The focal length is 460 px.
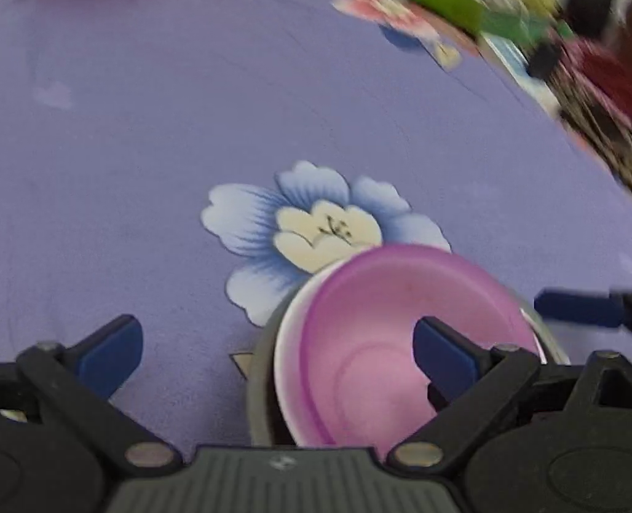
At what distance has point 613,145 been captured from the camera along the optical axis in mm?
630

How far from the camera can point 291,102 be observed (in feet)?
1.11

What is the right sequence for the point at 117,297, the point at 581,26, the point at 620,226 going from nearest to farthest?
1. the point at 117,297
2. the point at 620,226
3. the point at 581,26

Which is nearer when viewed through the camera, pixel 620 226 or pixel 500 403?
pixel 500 403

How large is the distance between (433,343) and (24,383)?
0.11 m

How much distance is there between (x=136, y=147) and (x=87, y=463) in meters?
0.25

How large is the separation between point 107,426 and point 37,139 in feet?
0.86

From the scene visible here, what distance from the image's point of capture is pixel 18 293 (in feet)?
0.62

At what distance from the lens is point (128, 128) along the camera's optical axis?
0.28m

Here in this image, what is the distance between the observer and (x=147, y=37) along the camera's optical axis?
364 mm

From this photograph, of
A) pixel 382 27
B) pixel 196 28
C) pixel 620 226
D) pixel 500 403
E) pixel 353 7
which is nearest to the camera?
pixel 500 403

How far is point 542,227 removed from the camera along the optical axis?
0.31 m

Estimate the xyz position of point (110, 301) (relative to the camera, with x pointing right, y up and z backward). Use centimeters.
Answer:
(-9.7, -2.3, -20.3)

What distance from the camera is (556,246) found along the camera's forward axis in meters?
0.30

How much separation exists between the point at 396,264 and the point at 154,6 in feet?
1.32

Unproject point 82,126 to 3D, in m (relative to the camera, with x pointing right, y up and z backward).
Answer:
(-0.157, 0.085, -0.271)

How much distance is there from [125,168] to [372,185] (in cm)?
15.8

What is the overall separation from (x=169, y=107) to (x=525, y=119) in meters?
0.34

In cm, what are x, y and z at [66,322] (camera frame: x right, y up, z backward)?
(-11.5, -3.3, -19.0)

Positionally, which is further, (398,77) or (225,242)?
(398,77)

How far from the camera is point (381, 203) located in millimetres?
288

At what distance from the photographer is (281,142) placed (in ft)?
1.00

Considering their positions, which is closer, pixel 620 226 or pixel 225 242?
pixel 225 242
